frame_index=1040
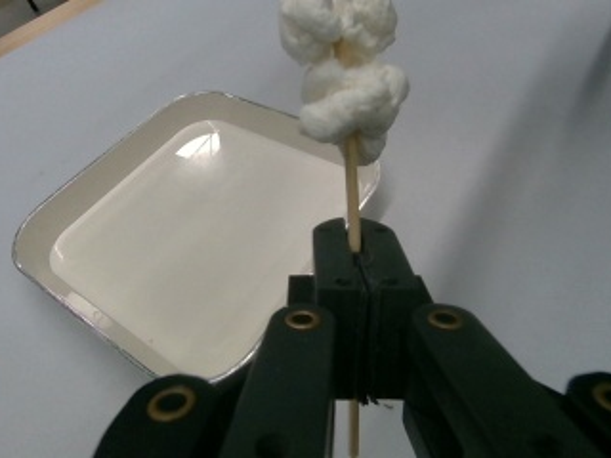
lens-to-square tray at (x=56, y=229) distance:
22.5 cm
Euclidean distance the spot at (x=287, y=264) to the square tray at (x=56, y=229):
13.0 cm
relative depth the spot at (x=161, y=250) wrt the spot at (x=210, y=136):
-5.0 cm
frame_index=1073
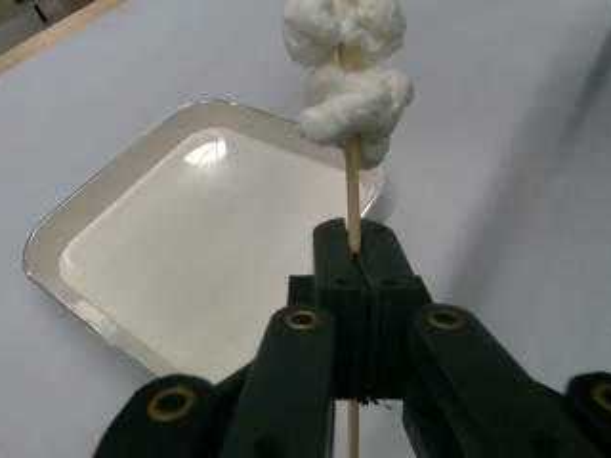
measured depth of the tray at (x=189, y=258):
21.5 cm
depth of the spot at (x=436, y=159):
23.7 cm
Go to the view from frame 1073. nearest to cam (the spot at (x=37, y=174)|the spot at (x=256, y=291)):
the spot at (x=256, y=291)
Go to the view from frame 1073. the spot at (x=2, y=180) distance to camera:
28.1 cm
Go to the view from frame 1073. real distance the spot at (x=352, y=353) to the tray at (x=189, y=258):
15.3 cm
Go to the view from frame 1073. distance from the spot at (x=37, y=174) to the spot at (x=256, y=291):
19.0 cm
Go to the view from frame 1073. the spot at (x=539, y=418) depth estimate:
4.9 cm
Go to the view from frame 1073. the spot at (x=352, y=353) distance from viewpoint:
7.9 cm
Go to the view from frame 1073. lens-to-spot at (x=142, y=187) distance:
25.2 cm
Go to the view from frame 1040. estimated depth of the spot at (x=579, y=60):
27.0 cm
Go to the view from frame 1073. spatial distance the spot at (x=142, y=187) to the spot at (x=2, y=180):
11.0 cm
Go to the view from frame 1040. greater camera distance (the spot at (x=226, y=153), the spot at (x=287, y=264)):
the spot at (x=226, y=153)
